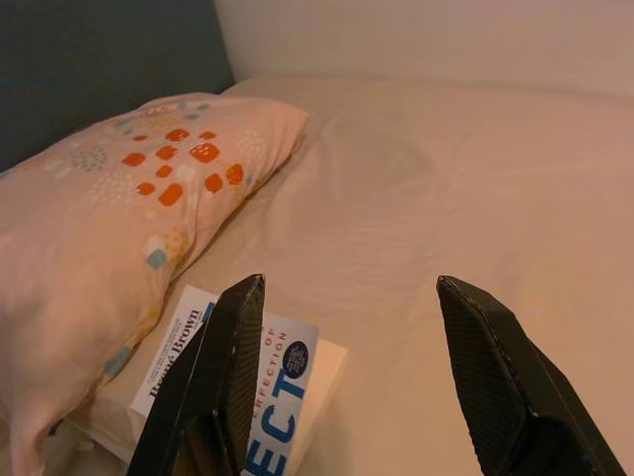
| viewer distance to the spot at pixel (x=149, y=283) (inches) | 20 |
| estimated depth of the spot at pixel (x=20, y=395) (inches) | 16 |
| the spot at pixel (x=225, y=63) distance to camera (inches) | 40 |
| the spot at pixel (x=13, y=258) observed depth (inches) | 18 |
